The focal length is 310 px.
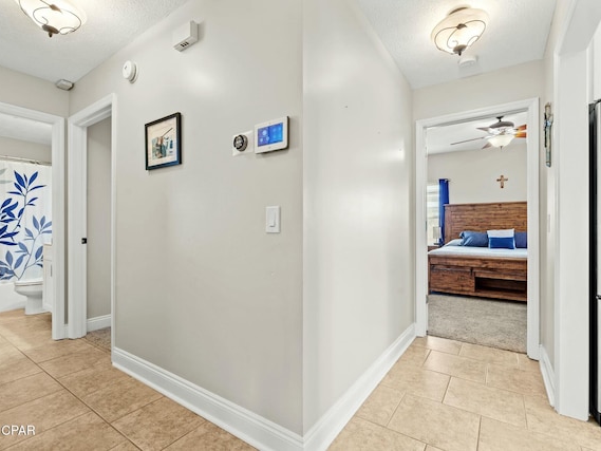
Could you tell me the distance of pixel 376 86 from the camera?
2.24m

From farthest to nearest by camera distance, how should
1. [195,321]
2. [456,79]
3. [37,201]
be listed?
[37,201] → [456,79] → [195,321]

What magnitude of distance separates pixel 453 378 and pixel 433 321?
1352 mm

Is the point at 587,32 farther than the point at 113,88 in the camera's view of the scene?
No

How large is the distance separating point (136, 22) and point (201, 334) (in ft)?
6.75

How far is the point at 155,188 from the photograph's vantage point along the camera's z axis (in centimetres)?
209

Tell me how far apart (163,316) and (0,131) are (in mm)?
3852

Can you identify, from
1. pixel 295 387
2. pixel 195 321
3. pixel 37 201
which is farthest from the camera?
pixel 37 201

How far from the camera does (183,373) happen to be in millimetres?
1892

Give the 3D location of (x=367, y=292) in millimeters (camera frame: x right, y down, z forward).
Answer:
(437, 438, 2072)

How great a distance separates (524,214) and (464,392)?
4.87m

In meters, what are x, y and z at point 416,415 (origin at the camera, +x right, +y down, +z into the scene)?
(0.66, 1.08, 1.79)

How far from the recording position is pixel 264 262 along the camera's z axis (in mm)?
1525

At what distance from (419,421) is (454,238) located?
5.40 metres

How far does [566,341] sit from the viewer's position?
1767 millimetres

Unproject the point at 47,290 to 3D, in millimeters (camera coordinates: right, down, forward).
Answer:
(-2925, 756, 3584)

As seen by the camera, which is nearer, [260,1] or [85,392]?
[260,1]

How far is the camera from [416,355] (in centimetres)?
264

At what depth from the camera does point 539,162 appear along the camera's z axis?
2549mm

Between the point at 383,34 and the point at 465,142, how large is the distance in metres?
4.10

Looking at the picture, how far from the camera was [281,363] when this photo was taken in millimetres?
1470

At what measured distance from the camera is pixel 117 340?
2.36 metres

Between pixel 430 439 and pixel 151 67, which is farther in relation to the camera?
pixel 151 67
